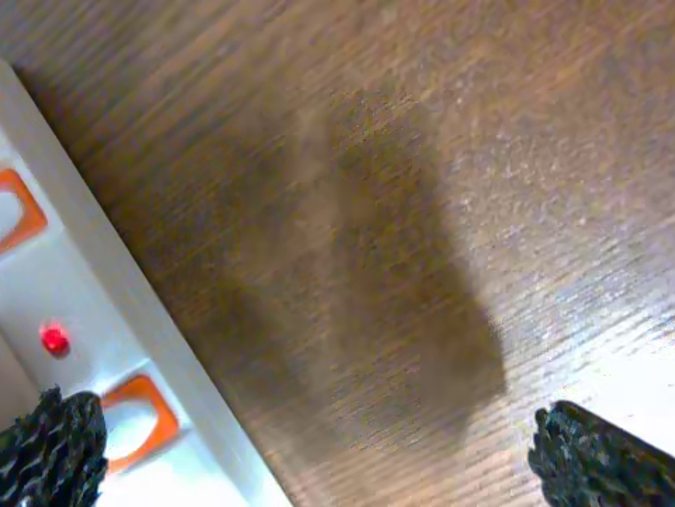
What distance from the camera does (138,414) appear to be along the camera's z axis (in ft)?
0.327

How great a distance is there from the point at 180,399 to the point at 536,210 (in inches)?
3.64

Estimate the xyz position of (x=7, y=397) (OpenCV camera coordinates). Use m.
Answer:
(-0.060, 0.026, 0.081)

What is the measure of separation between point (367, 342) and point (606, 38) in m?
0.088

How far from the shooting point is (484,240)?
0.110 metres

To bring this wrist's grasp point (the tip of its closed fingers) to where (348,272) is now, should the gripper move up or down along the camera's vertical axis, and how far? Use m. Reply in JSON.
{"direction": "up", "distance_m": 0.030}

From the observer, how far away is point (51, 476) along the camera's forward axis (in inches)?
3.05

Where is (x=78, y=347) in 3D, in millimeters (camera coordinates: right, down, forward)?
(-56, 20, 97)

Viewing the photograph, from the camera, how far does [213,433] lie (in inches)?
4.12

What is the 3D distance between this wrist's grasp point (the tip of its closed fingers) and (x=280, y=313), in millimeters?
33

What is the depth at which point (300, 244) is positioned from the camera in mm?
116

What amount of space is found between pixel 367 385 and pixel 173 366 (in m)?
0.048

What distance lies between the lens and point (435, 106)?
0.352 feet

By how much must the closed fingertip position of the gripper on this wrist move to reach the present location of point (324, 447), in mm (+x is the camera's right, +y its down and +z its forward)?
(-1, 17, 27)

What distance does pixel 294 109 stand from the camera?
0.112 metres

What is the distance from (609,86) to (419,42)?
0.043 metres

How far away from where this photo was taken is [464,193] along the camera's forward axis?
0.109 metres

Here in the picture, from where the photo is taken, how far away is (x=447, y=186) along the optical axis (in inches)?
4.31

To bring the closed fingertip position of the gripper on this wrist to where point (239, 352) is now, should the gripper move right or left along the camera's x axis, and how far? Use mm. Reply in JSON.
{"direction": "left", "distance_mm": 24}

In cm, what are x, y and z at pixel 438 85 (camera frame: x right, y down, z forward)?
(2.3, -3.9, 10.7)

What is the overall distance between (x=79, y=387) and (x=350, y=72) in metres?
0.094

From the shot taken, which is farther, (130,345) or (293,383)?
(293,383)
